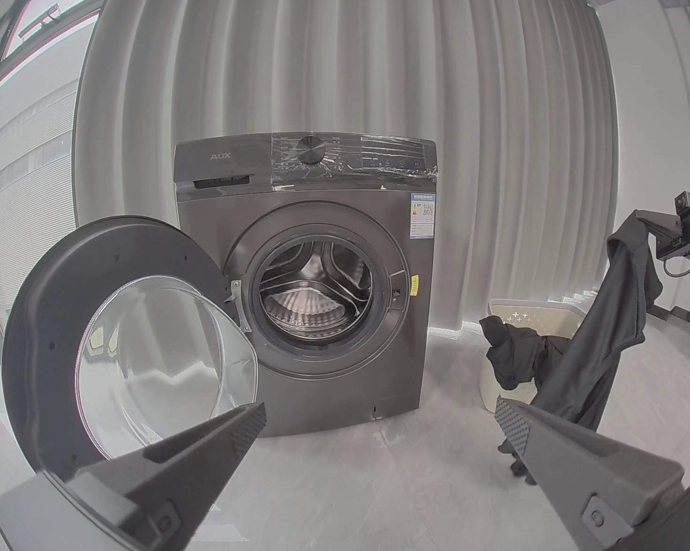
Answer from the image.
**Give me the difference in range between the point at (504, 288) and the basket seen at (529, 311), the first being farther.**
483 millimeters.

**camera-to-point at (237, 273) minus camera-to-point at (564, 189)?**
-589 millimeters.

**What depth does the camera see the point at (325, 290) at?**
874 millimeters.

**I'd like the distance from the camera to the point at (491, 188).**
1038 millimeters.

